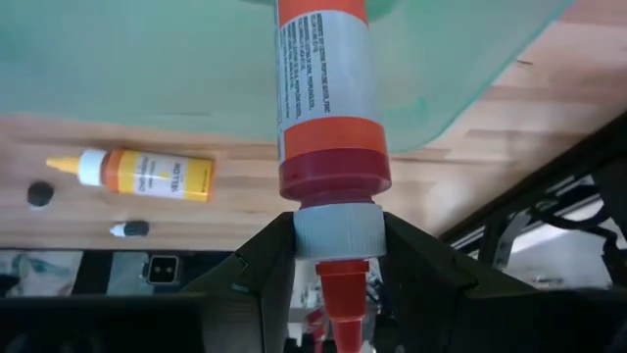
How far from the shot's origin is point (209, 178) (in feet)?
0.84

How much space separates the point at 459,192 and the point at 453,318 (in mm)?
295

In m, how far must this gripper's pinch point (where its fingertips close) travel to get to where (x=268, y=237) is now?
0.03

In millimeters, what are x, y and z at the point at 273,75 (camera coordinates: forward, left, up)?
(186, 23, 59)

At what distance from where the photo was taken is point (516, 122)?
225 millimetres

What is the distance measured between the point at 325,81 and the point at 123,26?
0.12 m

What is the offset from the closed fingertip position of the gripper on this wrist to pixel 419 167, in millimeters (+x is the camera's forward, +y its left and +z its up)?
(175, -85, 26)

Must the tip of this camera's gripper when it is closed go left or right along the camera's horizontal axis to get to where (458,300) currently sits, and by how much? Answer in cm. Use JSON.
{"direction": "right", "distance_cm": 1.8}

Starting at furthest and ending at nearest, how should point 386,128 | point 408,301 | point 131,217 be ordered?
point 131,217 → point 386,128 → point 408,301

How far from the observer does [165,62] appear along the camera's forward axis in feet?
0.57

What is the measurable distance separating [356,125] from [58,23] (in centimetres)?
16.0

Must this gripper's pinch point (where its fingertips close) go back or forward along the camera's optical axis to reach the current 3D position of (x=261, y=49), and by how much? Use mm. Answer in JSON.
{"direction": "forward", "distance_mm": 60}

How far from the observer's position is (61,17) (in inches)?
5.93

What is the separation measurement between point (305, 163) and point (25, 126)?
245mm

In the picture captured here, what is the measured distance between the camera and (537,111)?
216mm

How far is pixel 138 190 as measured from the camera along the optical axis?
24.9 cm

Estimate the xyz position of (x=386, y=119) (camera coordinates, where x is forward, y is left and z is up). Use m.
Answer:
(0.222, -0.051, 0.040)

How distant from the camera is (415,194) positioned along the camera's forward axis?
1.100ft

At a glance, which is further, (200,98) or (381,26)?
(200,98)

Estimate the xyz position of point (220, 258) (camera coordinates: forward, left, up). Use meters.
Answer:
(0.549, 0.159, -0.142)

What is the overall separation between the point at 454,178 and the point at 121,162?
0.29m

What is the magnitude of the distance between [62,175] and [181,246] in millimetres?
246

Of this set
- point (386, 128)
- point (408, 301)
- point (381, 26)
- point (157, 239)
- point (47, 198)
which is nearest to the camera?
point (408, 301)

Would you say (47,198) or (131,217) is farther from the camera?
(131,217)

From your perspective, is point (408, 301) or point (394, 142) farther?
point (394, 142)

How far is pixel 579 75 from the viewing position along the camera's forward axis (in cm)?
18.6

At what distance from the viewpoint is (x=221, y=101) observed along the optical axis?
20.5cm
